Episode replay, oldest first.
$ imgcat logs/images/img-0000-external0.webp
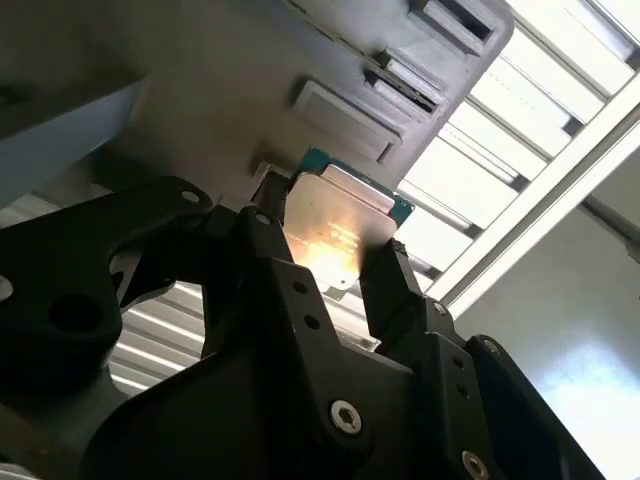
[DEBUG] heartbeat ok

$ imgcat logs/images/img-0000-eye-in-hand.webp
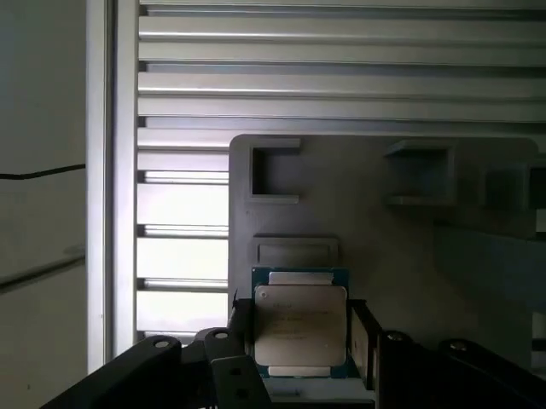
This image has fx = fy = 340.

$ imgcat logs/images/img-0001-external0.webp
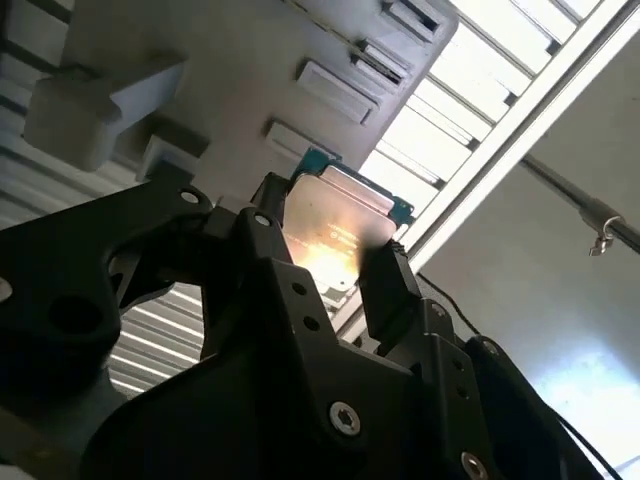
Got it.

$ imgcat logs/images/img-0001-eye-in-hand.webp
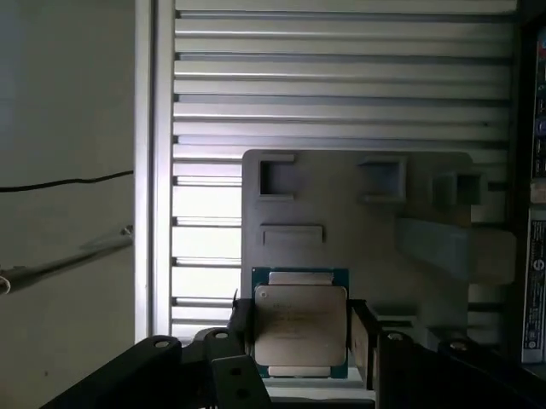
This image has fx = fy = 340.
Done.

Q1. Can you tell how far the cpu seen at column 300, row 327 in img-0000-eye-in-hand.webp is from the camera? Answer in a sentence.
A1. The depth is 0.154 metres.

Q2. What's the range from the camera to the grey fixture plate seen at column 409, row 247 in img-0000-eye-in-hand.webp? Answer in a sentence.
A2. The camera is 0.237 metres from the grey fixture plate seen at column 409, row 247 in img-0000-eye-in-hand.webp.

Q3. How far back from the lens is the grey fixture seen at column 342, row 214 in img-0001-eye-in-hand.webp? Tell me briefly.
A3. 0.318 metres.

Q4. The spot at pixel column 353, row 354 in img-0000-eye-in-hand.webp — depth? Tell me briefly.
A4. Somewhere near 0.145 metres.

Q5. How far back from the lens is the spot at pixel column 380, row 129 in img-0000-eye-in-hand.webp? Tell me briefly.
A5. Around 0.241 metres.

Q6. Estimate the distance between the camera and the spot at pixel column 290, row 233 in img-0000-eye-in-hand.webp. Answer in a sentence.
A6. Its depth is about 0.237 metres.

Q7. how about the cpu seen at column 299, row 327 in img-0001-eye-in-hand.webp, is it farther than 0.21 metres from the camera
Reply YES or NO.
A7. NO.

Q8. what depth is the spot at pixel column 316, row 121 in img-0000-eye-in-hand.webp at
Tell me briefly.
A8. 0.242 metres or so.

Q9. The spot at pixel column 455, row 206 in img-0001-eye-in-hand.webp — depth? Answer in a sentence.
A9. Its depth is about 0.318 metres.

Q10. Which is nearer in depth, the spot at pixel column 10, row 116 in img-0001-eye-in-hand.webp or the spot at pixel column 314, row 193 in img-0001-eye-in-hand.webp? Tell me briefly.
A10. the spot at pixel column 314, row 193 in img-0001-eye-in-hand.webp

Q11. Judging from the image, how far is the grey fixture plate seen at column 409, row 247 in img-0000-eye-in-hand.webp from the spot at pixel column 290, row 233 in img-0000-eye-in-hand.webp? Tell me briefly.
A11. Roughly 0.085 metres.

